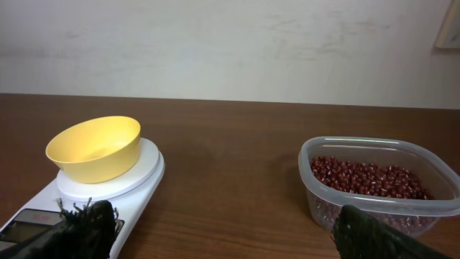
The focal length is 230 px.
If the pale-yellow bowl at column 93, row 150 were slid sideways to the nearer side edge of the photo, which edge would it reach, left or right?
Left
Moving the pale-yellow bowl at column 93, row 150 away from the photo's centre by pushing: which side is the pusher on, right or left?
Right
